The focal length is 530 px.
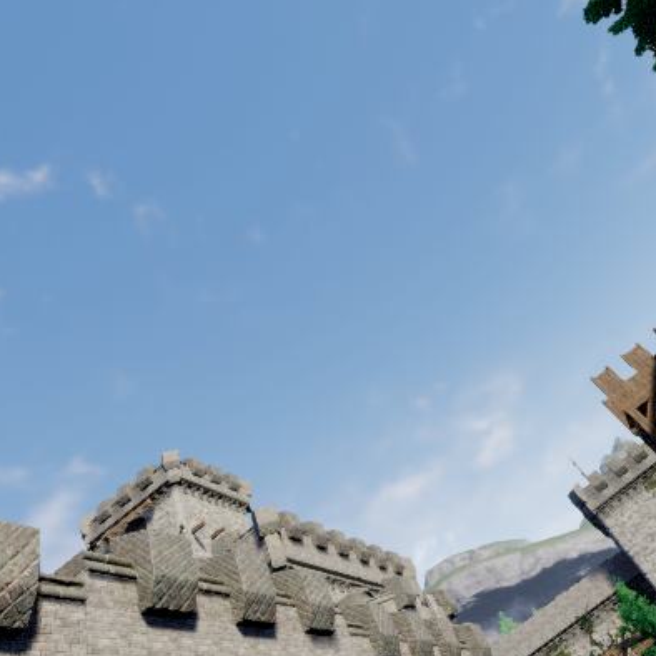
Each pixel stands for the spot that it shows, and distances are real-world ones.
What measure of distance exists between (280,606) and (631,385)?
18999 millimetres

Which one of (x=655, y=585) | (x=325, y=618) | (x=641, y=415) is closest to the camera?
(x=325, y=618)

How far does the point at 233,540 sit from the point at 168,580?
24.5 m

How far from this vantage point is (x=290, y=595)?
55.9 feet

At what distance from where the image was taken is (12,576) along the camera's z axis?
9.99m

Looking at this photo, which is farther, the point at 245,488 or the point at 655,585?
the point at 245,488

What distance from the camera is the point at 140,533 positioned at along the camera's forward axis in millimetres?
13384

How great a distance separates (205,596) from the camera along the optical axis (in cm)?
1406

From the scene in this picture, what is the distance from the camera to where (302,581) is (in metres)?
17.1

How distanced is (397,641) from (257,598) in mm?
7658

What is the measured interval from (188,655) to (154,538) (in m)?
2.62

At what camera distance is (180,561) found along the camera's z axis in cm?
1339

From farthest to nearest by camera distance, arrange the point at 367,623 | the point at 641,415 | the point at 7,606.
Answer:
the point at 641,415
the point at 367,623
the point at 7,606

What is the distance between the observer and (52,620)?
418 inches

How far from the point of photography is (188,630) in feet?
42.4

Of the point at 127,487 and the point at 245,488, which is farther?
the point at 245,488

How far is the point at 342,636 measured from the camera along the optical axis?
58.0 feet

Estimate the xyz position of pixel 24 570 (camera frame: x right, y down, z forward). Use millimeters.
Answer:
(-5218, 4241, 10235)

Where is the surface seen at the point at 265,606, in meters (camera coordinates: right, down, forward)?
(-1.55, 7.53, 14.94)

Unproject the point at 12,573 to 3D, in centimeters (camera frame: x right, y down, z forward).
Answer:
(-530, 420, 1003)

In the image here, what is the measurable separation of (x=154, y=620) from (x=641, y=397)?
22257 millimetres

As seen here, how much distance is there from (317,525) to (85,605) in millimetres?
29161

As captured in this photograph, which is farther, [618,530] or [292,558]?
[618,530]
